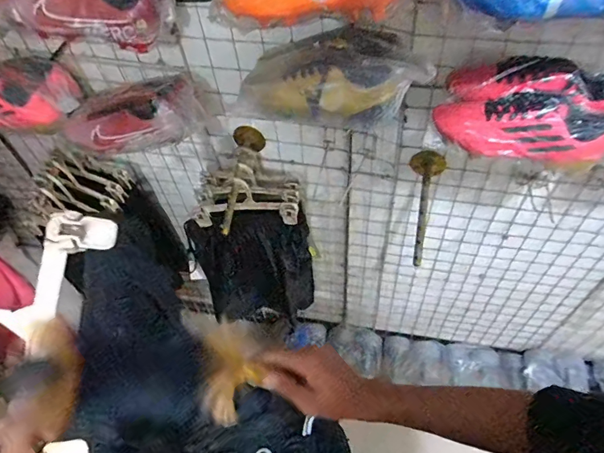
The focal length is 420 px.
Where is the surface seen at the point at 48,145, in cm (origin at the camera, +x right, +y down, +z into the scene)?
(-69.3, -22.1, 120.0)

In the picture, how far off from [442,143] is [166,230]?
947 mm

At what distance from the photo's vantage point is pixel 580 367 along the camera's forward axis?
1.36 meters

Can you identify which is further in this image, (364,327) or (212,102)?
(364,327)

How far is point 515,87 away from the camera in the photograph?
1.963 ft

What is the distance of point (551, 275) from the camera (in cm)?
112.0

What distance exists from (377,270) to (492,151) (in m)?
0.74

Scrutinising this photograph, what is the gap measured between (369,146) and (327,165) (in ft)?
0.40

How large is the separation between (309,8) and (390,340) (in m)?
1.33

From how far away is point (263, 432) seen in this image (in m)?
0.86

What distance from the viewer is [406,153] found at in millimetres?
903

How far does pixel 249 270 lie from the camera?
43.09 inches

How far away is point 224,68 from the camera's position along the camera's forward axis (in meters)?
0.85

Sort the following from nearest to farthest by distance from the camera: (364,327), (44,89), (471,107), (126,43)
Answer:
1. (471,107)
2. (126,43)
3. (44,89)
4. (364,327)

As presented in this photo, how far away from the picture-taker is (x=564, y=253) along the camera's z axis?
103.3 centimetres

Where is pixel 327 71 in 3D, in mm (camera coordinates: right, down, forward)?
(38, -225, 610)

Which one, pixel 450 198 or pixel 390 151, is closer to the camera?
pixel 390 151

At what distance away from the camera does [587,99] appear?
0.57 m

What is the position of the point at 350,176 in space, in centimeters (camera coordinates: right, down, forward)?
(11.8, -11.9, 99.6)

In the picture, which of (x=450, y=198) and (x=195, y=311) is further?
(x=195, y=311)

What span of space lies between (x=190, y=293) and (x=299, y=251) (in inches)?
33.94

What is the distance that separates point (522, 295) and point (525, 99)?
835mm

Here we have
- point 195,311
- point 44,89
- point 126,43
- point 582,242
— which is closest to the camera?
point 126,43
